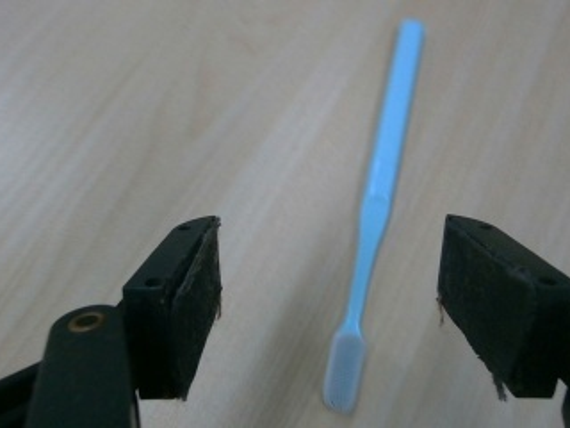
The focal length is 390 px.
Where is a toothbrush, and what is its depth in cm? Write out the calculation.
Position in the image: (376, 195)
Edges: (360, 213), (388, 219)
Span in the image = sqrt((388 - 360)^2 + (219 - 213)^2) = 29 px
True span ≈ 1.2 cm
Depth = focal length * true span / span in the image = 390 * 1.2 / 29 = 16.1 cm
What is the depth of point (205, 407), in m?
0.147
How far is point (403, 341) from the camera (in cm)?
15.1
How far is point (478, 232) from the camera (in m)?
0.089
